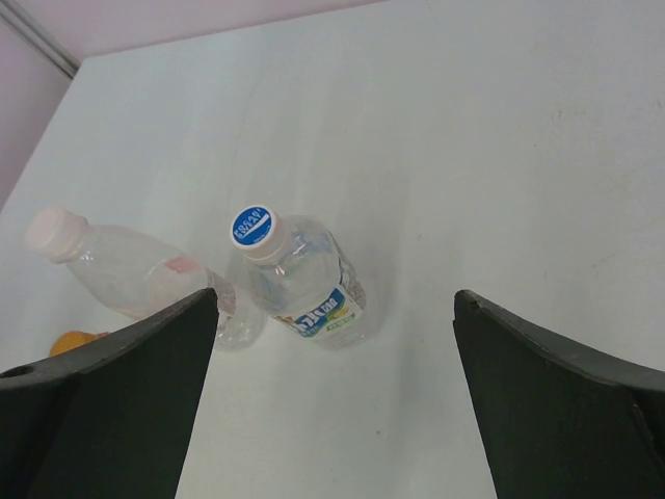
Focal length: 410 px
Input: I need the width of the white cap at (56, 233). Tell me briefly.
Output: That'd be about 3.1 cm.
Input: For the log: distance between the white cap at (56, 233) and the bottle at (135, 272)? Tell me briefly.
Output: The distance is about 5.8 cm.
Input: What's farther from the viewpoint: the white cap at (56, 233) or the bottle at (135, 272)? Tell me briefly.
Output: the bottle
